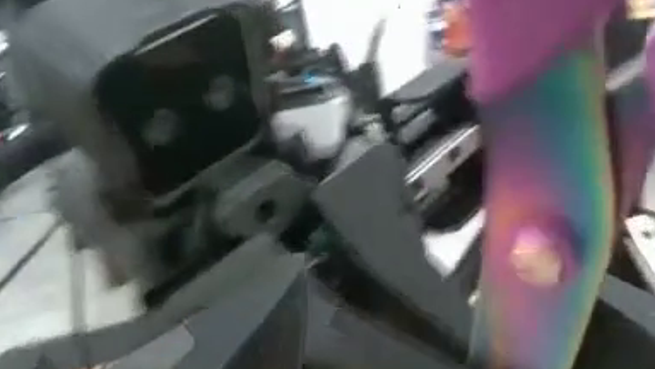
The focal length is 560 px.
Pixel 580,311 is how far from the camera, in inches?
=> Approximately 3.1 inches.
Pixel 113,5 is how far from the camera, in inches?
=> Approximately 5.5 inches.
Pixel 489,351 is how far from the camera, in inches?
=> Approximately 3.7 inches.
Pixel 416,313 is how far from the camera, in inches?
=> Approximately 4.7 inches.
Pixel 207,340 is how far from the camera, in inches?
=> Approximately 2.8 inches.
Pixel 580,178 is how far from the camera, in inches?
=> Approximately 2.6 inches.
